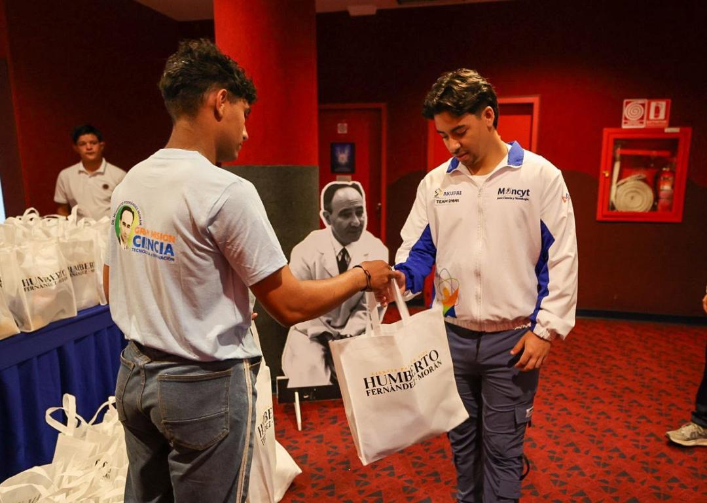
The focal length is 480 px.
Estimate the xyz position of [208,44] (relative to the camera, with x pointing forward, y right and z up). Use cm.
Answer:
(108, -32, 46)

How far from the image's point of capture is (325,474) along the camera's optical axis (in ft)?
7.98

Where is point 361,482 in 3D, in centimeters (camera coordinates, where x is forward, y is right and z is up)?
(236, 4, -113)

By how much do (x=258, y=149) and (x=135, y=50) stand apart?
357 cm

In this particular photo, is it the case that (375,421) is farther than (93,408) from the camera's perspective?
No

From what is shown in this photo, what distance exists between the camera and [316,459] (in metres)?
2.58

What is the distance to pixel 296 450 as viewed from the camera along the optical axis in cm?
267

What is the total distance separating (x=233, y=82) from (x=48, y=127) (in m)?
4.39

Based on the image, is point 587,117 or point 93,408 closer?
point 93,408

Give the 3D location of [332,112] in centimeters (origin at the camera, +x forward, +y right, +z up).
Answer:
(566, -25, 162)

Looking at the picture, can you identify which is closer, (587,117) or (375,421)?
(375,421)

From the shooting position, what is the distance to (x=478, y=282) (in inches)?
60.5

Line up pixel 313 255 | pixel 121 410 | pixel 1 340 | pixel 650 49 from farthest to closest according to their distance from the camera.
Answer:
pixel 650 49 > pixel 313 255 > pixel 1 340 > pixel 121 410

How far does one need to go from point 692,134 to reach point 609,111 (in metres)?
0.78

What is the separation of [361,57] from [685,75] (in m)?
3.24

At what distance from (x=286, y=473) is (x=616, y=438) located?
6.12 feet

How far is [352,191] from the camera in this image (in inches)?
118

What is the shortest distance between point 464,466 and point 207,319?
115cm

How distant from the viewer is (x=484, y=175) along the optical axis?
155 cm

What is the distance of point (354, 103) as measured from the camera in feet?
18.2

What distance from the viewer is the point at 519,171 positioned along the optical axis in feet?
4.93

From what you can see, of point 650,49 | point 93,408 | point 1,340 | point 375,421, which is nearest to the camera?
point 375,421

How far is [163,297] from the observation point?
3.35 ft
